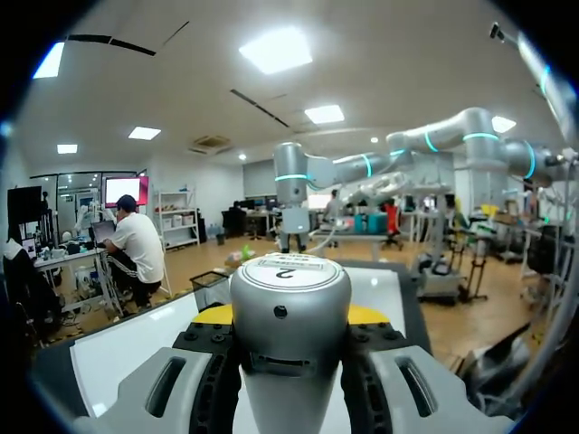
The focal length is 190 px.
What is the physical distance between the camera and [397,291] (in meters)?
0.50

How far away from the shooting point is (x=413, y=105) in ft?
7.33

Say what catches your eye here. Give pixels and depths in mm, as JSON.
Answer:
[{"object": "probe", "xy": [290, 317], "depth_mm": 62}]

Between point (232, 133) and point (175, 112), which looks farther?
point (232, 133)

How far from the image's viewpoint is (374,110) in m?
2.71

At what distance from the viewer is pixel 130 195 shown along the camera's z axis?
1.26 meters

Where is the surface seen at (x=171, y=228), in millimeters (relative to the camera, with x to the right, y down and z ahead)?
(-2979, 110, 3973)

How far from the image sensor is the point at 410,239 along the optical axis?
416.2 centimetres

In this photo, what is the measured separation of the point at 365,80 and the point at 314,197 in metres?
3.38

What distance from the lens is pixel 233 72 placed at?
1666mm

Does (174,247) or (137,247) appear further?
(174,247)

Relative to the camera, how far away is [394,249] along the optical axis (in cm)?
366.0

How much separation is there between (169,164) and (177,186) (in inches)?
26.73

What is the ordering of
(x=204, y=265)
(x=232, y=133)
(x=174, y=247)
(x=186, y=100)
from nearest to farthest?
(x=186, y=100), (x=204, y=265), (x=232, y=133), (x=174, y=247)

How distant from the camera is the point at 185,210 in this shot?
14.626 feet

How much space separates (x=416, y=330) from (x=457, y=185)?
5.21 metres

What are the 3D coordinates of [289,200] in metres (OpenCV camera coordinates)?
(-0.016, -0.071, 0.576)

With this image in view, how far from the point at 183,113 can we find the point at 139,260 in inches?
99.47
